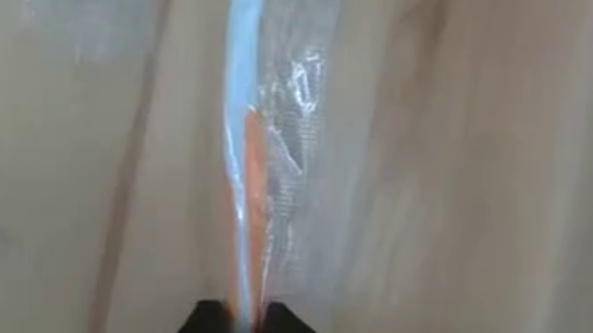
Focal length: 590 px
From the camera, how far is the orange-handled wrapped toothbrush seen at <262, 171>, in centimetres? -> About 11.7 cm.
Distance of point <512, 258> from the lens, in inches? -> About 4.9 in.
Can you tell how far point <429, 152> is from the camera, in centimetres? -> About 12.5 cm.
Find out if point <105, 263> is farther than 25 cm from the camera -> No.
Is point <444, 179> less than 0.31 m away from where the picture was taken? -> Yes.
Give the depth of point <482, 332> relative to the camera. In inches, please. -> About 4.8 in.
